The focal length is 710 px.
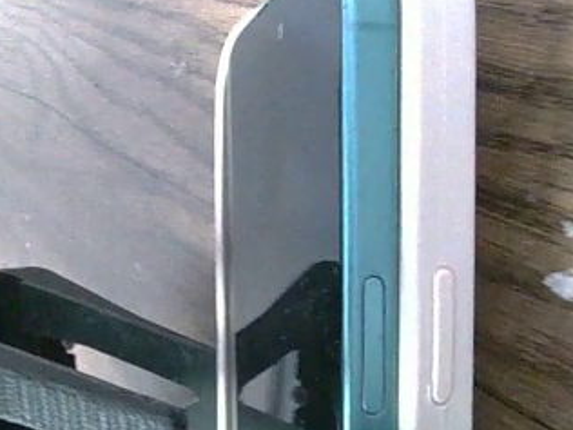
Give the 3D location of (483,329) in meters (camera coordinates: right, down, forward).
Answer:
(0.032, 0.019, 0.115)

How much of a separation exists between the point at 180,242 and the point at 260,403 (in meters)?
0.08

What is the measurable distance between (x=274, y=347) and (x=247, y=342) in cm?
1.8

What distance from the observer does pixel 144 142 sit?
21.4 cm

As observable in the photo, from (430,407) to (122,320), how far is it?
9.8 centimetres

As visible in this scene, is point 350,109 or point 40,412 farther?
point 40,412

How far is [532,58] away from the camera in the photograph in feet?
0.36

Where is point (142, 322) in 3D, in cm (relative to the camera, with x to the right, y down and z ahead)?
(-3.5, 2.6, 17.1)

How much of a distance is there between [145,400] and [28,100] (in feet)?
0.70

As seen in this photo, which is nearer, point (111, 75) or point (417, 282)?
point (417, 282)

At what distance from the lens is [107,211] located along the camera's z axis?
23.6cm

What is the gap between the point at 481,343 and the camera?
11.5cm

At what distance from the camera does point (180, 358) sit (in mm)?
166

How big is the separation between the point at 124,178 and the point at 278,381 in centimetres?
12.4

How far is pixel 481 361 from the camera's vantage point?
0.377ft

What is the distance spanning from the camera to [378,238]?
0.303ft

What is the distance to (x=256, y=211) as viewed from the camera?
5.11 inches

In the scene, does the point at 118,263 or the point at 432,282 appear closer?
the point at 432,282

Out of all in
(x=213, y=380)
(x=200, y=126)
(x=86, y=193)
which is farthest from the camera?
(x=86, y=193)

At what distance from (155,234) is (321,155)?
117 millimetres

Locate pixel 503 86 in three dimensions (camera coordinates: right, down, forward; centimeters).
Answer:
(3.3, -2.0, 11.3)

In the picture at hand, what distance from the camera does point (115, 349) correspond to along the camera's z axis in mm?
171

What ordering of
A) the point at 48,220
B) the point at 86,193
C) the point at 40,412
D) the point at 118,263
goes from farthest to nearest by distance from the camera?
the point at 48,220 → the point at 86,193 → the point at 118,263 → the point at 40,412
